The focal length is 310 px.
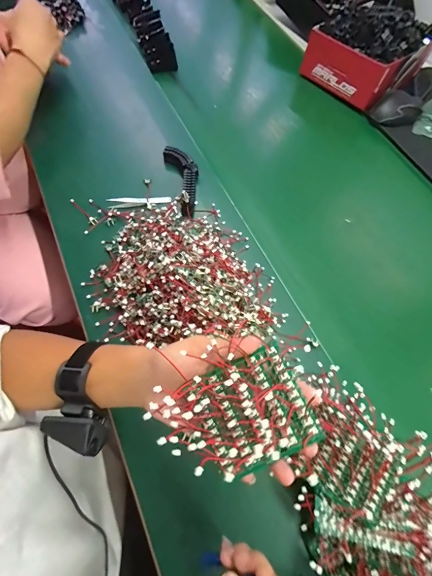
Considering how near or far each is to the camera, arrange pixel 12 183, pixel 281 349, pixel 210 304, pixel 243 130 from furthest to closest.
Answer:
1. pixel 243 130
2. pixel 12 183
3. pixel 281 349
4. pixel 210 304

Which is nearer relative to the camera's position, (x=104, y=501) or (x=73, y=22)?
(x=104, y=501)

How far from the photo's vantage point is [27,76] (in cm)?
50.1

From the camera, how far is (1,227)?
62.9 centimetres

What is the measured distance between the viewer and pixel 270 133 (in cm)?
123.5

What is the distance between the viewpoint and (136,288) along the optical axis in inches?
17.66

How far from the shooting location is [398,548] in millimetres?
284

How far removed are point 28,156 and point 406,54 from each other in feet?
2.631

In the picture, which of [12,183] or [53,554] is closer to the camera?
[53,554]

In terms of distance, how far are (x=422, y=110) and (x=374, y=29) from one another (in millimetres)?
199

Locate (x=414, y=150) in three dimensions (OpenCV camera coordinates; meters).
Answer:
(0.446, -0.308, 0.714)

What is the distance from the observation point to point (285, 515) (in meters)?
0.373

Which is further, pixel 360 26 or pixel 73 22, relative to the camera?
pixel 73 22

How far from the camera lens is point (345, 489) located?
1.016ft

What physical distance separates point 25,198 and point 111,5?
688 mm

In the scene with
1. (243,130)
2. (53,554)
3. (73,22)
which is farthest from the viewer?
(243,130)

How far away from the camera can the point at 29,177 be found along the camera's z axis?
2.045ft

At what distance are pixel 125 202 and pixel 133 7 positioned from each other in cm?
66.9

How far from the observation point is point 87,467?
16.71 inches

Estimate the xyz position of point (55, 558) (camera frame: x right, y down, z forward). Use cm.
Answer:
(-14.2, 24.0, 27.4)

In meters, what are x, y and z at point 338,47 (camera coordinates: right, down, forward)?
(0.259, -0.511, 0.667)

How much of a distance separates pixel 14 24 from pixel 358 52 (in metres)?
0.661

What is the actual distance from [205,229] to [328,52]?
52.5 centimetres
